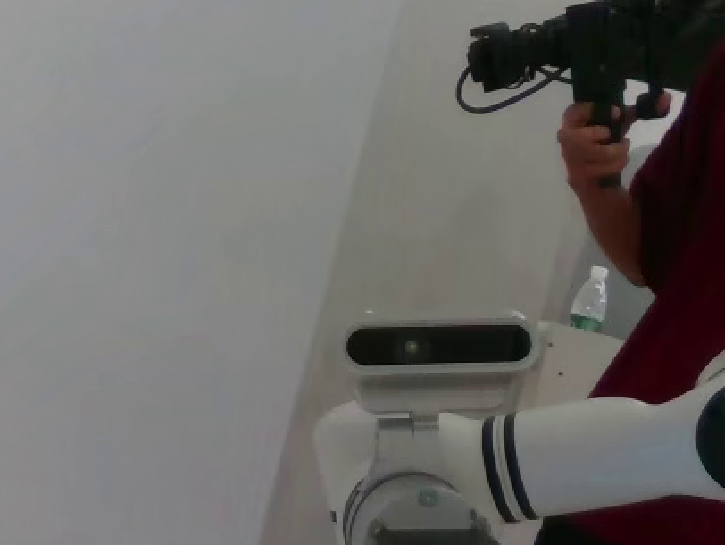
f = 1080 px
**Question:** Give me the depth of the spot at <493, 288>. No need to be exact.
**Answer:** 211 cm

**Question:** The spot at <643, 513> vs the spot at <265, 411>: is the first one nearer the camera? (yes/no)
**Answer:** no

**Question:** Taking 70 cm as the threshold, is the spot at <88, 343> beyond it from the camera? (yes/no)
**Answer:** yes

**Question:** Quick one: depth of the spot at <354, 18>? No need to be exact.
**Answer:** 93 cm

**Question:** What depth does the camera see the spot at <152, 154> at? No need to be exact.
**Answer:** 91 cm

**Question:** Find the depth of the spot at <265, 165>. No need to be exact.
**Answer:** 92 cm

